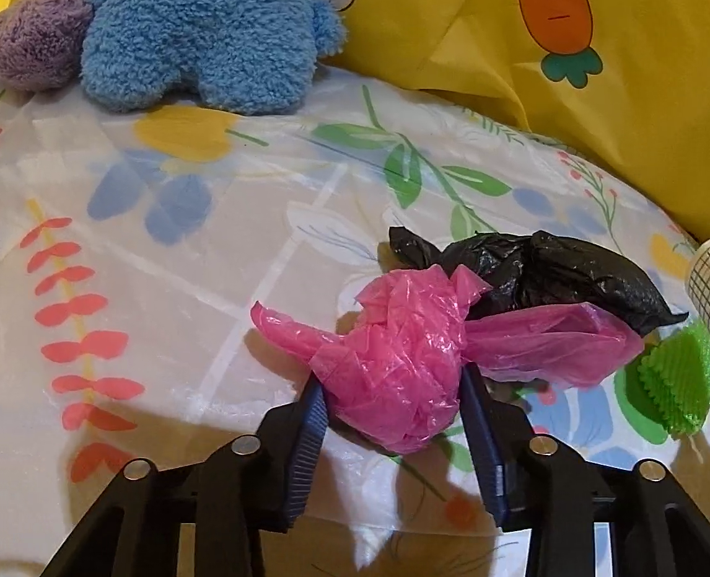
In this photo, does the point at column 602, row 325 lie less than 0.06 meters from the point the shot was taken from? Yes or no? No.
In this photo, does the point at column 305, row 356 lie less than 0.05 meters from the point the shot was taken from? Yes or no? No.
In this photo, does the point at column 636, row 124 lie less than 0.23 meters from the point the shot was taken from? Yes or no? No.
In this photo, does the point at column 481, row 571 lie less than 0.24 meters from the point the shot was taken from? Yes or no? Yes.
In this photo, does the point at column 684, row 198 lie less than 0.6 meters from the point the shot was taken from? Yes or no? Yes.
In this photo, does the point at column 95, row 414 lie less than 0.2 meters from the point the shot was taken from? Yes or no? Yes.
